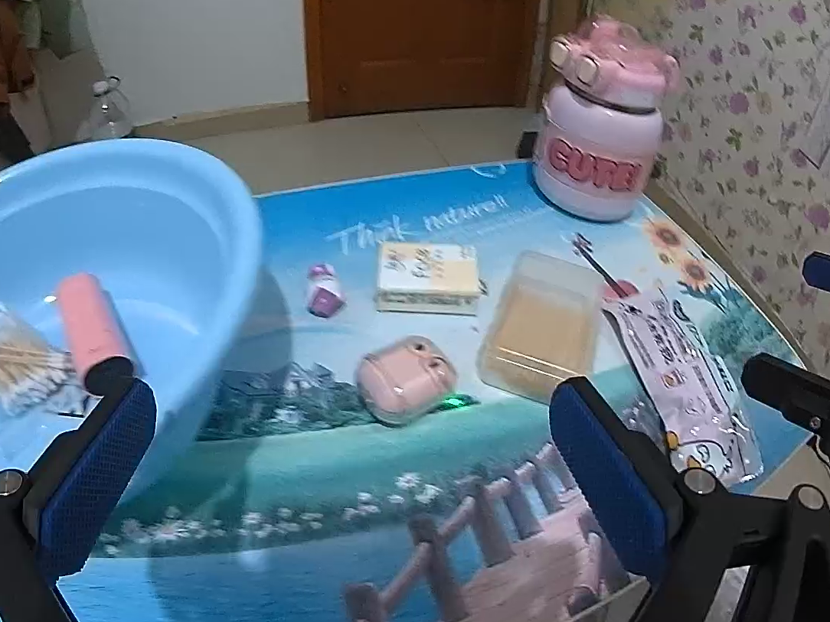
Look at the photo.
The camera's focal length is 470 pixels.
Is the claim 'the light blue basin @ (216, 216) is not on the left side of the photo' correct?
No
Which edge of the photo, right or left, is the light blue basin @ (216, 216) nearer to?
Left
